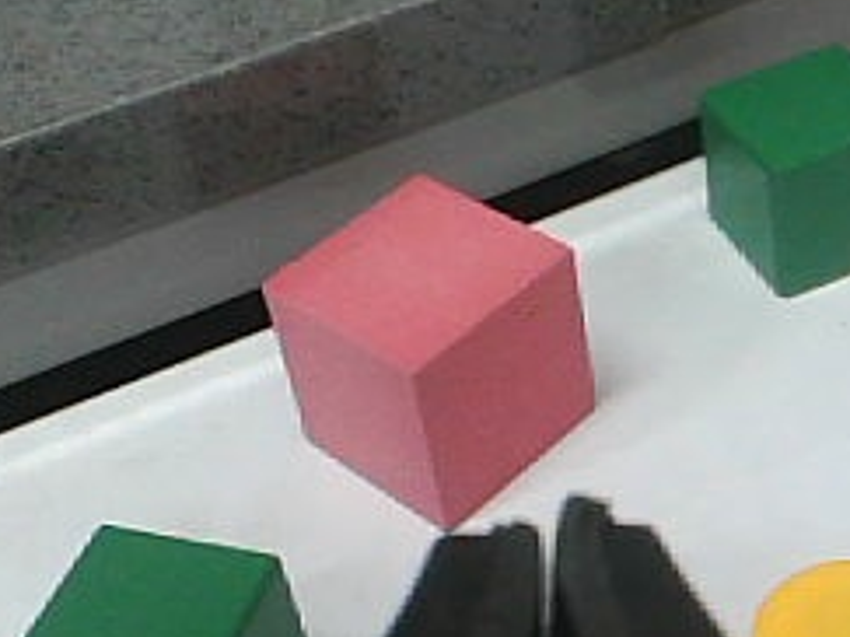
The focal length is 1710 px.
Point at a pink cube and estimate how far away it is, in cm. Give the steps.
Position in the image: (435, 320)
Opposite edges: (346, 224), (531, 461)
Apparent size = √((531 − 346)² + (461 − 224)²) = 301 px
Actual size ≈ 8.3 cm
Distance = focal length × actual size / apparent size = 1710 × 8.3 / 301 = 47.2 cm
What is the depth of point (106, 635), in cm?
38.6
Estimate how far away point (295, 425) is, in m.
0.503
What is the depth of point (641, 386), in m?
0.495
